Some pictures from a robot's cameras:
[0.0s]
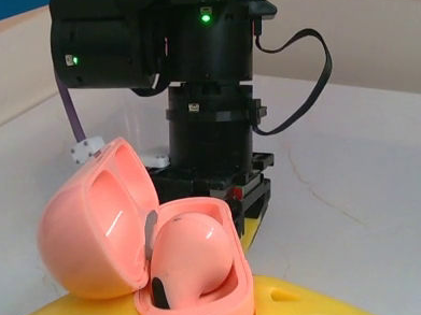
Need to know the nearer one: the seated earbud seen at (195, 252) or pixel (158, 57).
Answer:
seated earbud seen at (195, 252)
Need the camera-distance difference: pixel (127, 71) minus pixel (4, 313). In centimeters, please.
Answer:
-5.5
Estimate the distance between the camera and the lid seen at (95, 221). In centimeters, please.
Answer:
6.9
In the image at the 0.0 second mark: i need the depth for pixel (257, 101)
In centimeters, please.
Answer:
27.6
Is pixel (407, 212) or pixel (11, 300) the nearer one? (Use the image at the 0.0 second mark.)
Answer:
pixel (11, 300)
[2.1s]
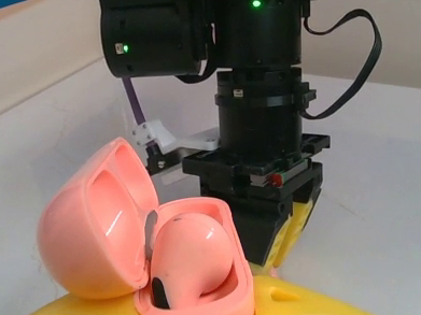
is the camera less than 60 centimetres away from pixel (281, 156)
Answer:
Yes
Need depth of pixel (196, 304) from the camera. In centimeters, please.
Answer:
7.3
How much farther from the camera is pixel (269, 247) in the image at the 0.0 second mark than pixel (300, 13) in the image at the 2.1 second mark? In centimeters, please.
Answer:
10.4
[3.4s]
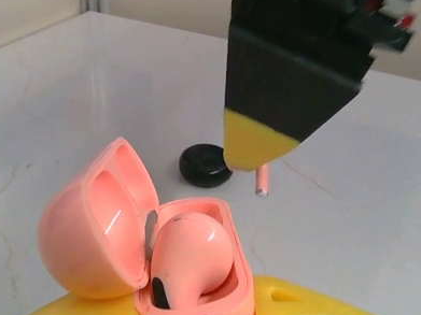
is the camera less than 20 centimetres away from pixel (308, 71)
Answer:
Yes
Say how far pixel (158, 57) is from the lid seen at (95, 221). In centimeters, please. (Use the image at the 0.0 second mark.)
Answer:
21.9
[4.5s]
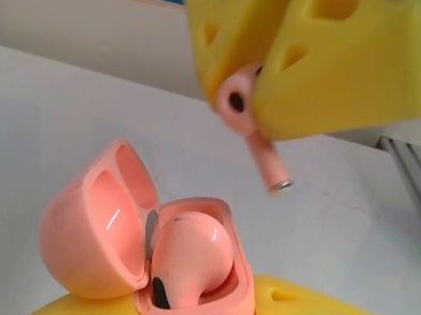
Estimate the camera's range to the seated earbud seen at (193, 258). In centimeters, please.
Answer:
7.2
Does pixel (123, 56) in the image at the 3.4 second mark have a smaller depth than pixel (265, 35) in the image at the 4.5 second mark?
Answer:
No
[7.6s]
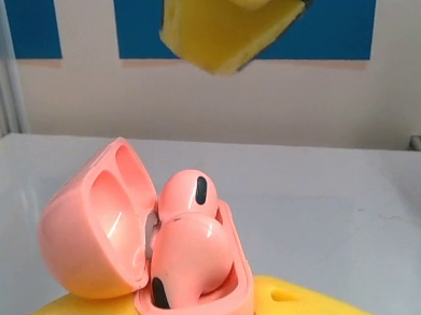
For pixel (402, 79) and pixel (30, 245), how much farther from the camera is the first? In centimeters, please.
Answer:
21.0
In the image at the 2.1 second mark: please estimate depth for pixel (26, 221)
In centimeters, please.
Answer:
39.3
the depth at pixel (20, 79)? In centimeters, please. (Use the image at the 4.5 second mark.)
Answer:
58.7
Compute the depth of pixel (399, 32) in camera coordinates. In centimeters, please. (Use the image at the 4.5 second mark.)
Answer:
7.7
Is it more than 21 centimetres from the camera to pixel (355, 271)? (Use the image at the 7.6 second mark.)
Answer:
Yes
